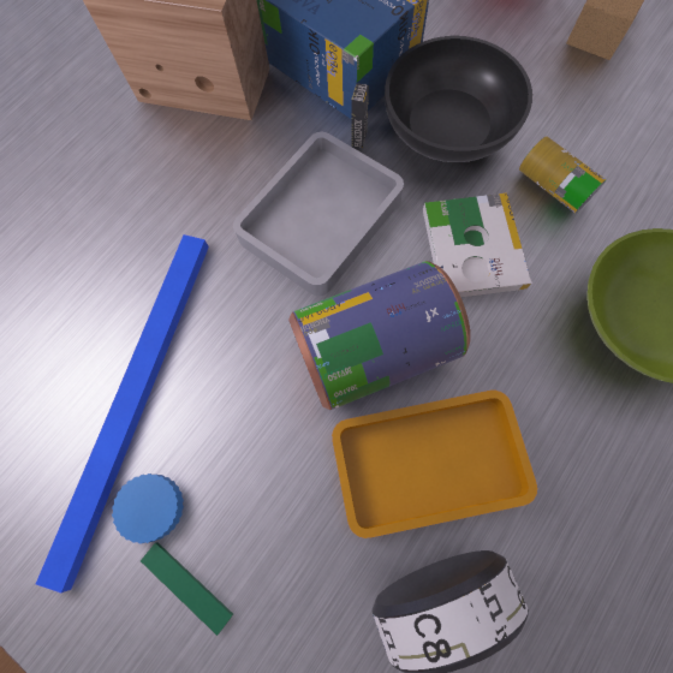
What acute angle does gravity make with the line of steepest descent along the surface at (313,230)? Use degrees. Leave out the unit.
90
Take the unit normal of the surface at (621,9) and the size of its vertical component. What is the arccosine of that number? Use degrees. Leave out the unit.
1
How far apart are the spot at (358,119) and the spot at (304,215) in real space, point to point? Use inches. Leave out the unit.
3.7
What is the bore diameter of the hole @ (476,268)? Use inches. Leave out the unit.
0.9
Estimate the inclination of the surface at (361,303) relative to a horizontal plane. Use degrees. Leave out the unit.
24
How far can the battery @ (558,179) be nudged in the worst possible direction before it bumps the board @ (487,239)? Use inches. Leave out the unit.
1.0
